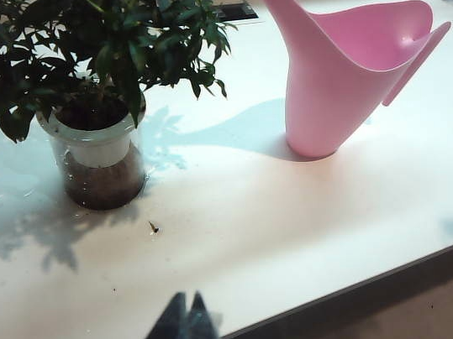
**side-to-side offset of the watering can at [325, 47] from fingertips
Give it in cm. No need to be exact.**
Around 11 cm right.

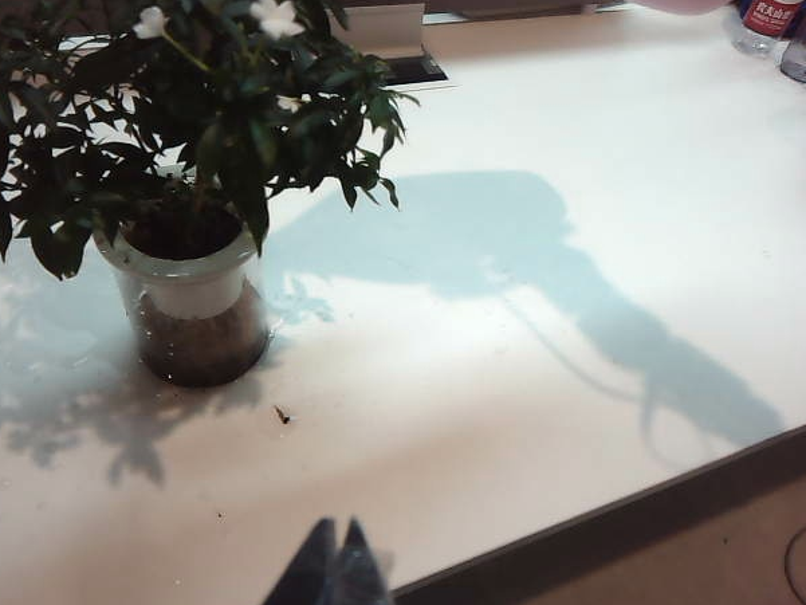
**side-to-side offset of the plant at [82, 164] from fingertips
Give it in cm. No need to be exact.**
Around 16 cm left.

